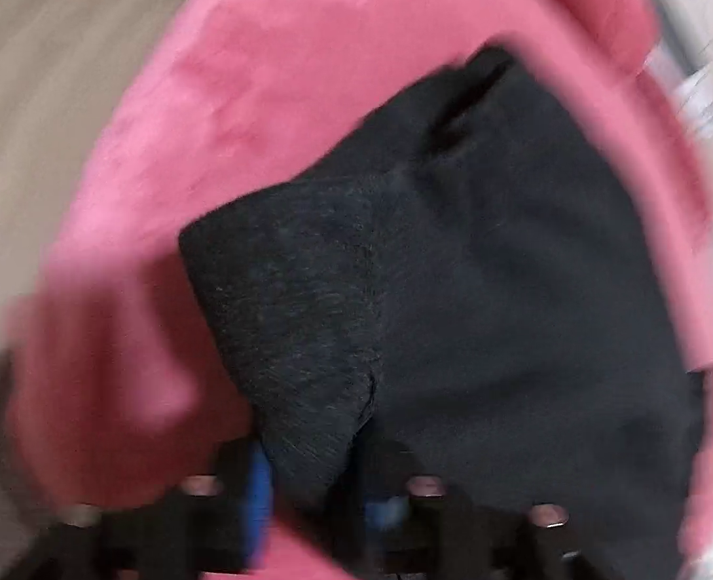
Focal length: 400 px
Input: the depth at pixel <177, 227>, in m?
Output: 0.147 m
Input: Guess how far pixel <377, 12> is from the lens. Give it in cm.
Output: 24.7 cm
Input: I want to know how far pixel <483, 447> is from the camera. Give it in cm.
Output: 16.1 cm
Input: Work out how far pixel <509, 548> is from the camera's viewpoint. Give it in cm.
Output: 6.8 cm
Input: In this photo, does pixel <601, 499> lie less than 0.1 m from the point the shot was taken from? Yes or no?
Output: no
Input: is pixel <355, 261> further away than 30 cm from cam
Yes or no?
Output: no
